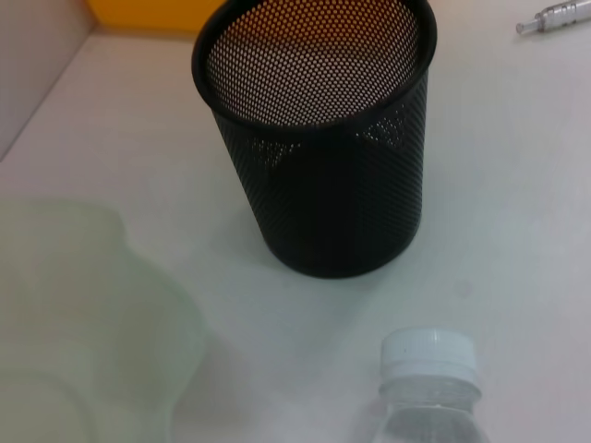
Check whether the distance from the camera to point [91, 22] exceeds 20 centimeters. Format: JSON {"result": true}
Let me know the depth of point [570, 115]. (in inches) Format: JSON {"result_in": 11.0}
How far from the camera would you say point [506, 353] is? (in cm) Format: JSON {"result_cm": 22.4}
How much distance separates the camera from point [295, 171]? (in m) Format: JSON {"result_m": 0.191}
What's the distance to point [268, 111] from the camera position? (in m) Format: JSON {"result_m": 0.244}
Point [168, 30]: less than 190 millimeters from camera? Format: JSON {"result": false}
